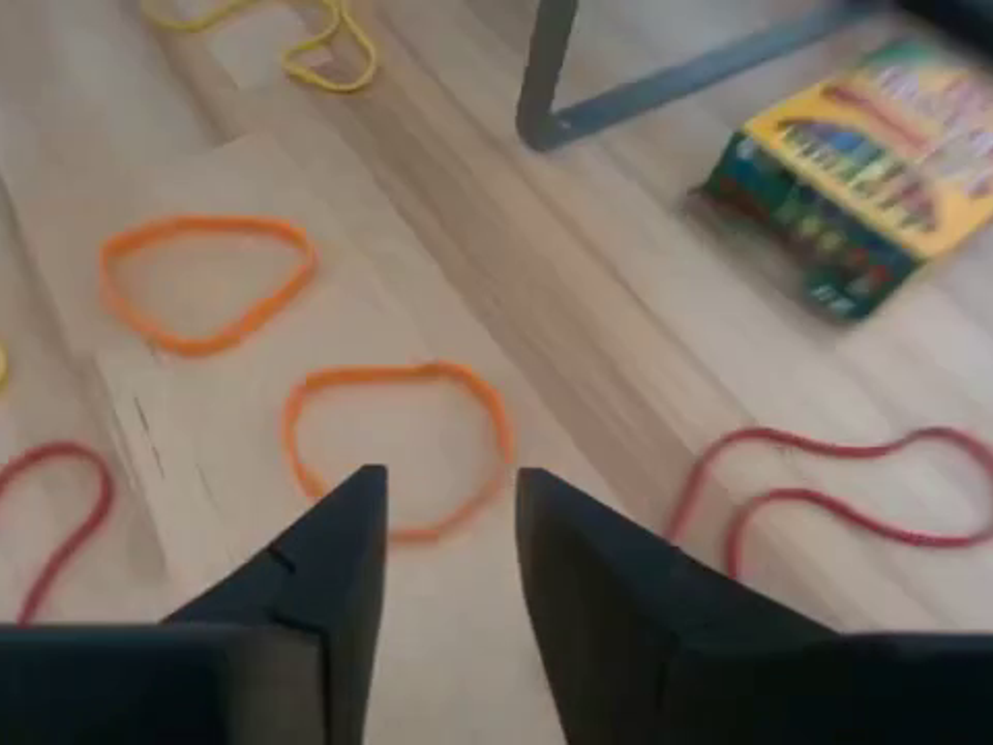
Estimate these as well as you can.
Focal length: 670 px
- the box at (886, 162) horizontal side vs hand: Right
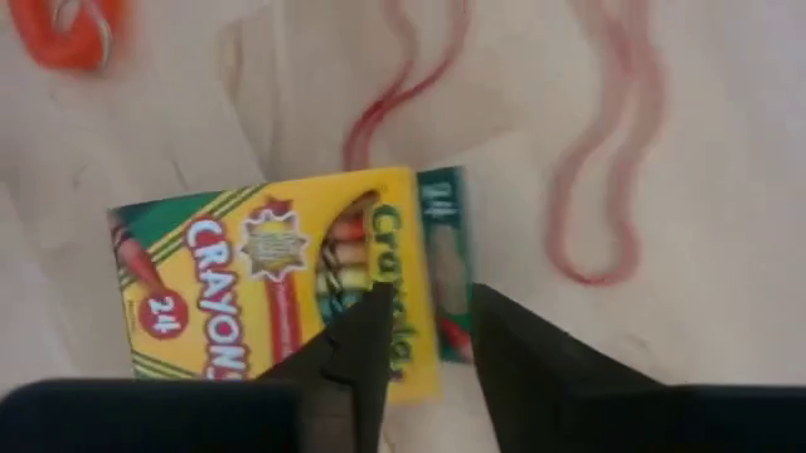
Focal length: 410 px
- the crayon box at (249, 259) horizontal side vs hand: Left
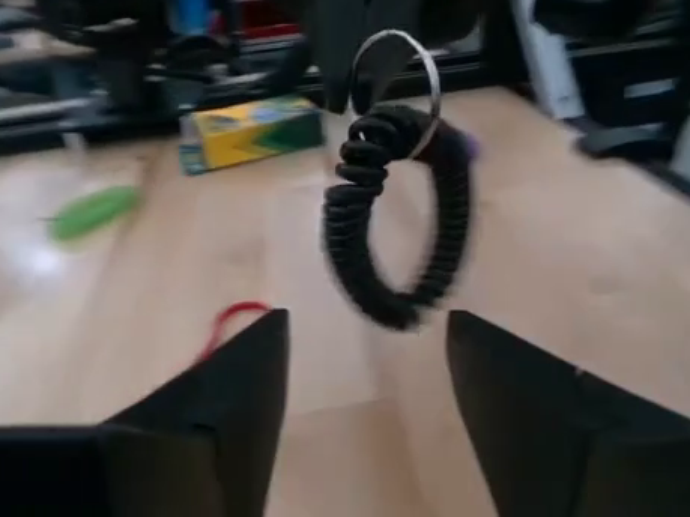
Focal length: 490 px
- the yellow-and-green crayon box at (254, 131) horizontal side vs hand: Left
